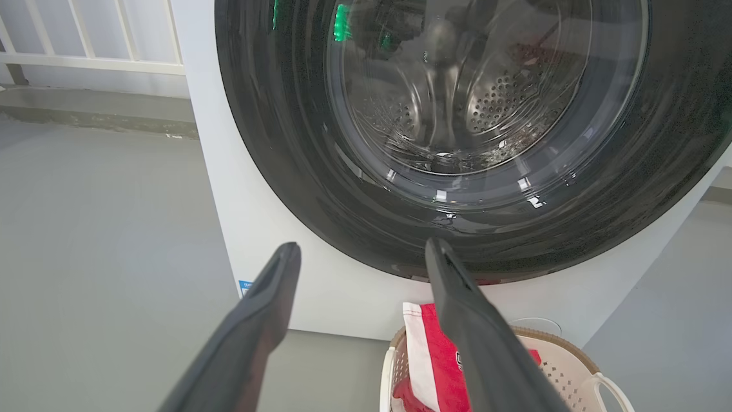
Camera distance of the perforated drum at (495, 97) (mm)? -> About 321 millimetres.
Say the depth of the spot at pixel (100, 157). (in mm) -> About 904 millimetres.
Farther one, the spot at pixel (362, 24) or the spot at pixel (551, 329)? -> The spot at pixel (551, 329).
From this vantage point, how far off is the spot at pixel (278, 116) (mm)? -> About 290 millimetres.
What's the distance from my viewpoint to the spot at pixel (296, 44) (mm)? -> About 265 millimetres.
From this vantage point, how far off is the spot at pixel (535, 46) (mm)? -> About 283 millimetres.
What's the depth of the spot at pixel (509, 113) in this frame (mm)? -> About 329 millimetres.
